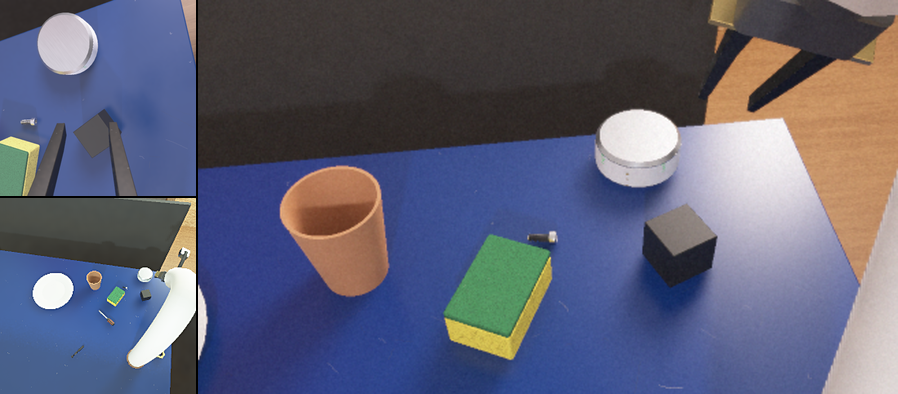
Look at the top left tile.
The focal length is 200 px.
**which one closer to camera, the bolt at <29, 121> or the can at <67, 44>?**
can

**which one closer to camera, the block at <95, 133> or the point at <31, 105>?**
block at <95, 133>

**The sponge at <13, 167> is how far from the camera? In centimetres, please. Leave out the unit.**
32.1

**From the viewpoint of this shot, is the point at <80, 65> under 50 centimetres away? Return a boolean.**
True

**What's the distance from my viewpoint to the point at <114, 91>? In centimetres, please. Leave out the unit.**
31.0

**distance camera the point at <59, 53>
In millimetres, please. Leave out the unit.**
288

